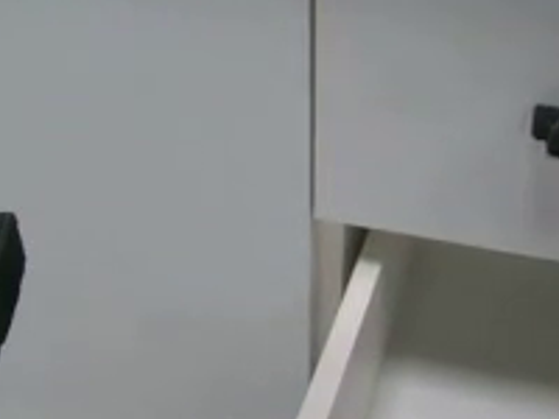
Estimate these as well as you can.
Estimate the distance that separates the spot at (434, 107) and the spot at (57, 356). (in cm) About 41 cm.
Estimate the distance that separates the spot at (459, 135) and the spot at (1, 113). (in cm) About 32 cm.
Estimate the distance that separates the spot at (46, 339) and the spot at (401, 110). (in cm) About 39 cm.
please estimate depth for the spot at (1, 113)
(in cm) About 65 cm.
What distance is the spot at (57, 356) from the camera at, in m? About 0.79 m.
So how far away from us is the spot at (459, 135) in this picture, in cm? About 56 cm.
